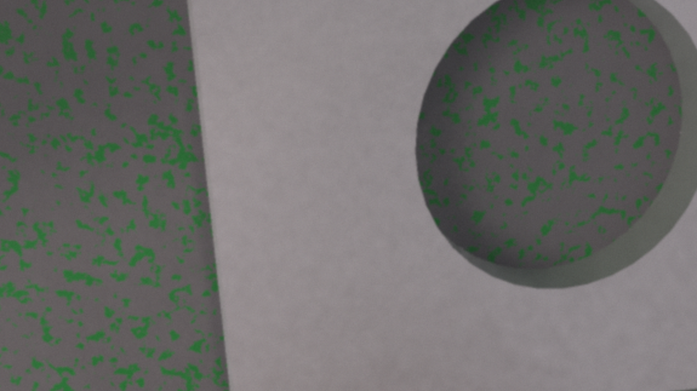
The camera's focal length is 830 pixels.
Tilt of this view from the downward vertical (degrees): 16
